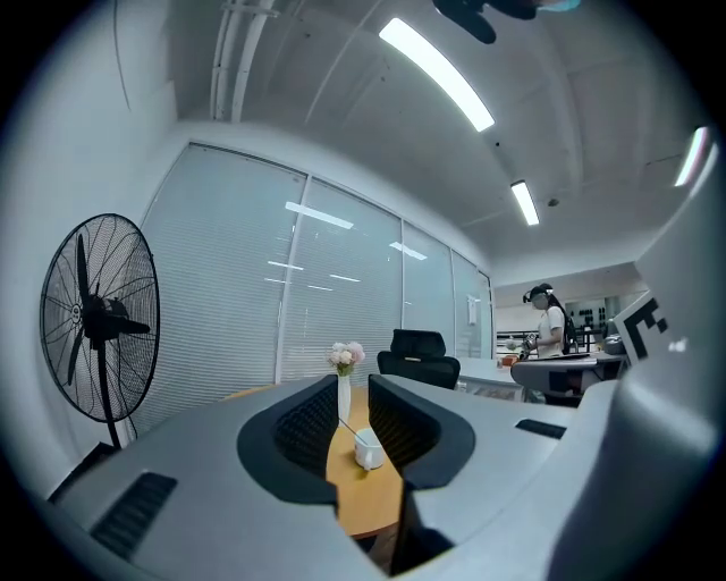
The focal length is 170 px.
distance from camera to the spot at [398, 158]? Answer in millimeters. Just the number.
2153
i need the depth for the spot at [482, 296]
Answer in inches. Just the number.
128.4
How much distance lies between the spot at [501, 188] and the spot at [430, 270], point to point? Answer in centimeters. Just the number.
246.9
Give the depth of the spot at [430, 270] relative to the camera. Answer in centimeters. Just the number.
214.0
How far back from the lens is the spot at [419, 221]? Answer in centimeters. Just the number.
217.2
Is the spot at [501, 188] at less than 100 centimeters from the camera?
No.
